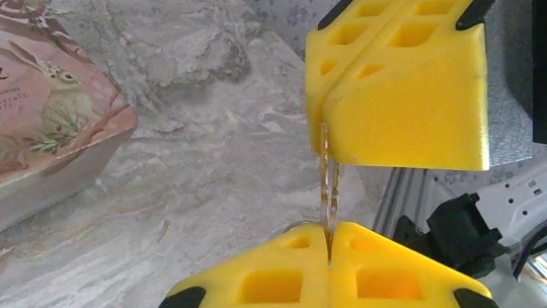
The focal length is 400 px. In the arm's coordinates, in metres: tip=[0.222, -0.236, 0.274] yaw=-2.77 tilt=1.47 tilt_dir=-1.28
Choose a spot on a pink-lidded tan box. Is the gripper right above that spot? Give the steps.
Pink-lidded tan box: pixel (62, 118)
Spot straight below the gripper: below the image
Error right in the image ≈ -0.096 m
Error up in the image ≈ 0.155 m
Image right, in the arm's axes = (cos(yaw), sin(yaw)) = (cos(-2.77), sin(-2.77)) = (-0.932, -0.363)
Image up, in the arm's axes = (-sin(yaw), cos(yaw)) = (0.363, -0.932)
Move = error right * image right + error up * image up = -0.096 * (-0.932, -0.363) + 0.155 * (0.363, -0.932) = (0.146, -0.110) m
New position = tip + move = (0.222, -0.236) + (0.146, -0.110) = (0.368, -0.346) m
Distance to move = sqrt(0.146^2 + (-0.110)^2) = 0.183 m
Lined up (within 0.02 m)? 0.183 >= 0.02, so no
